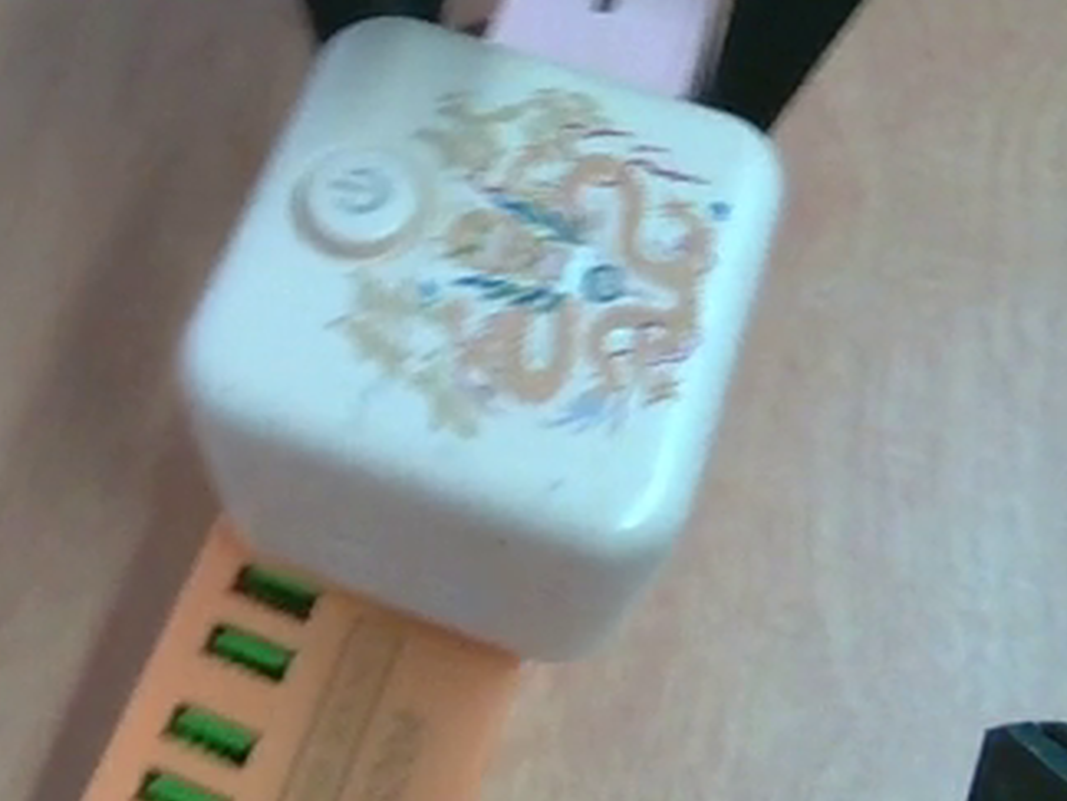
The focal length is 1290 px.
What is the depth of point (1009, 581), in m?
0.215
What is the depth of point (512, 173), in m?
0.143
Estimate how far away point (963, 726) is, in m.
0.204
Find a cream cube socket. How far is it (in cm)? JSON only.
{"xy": [475, 314], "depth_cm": 13.5}
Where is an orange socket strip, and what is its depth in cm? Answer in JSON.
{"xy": [284, 789], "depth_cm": 17.2}
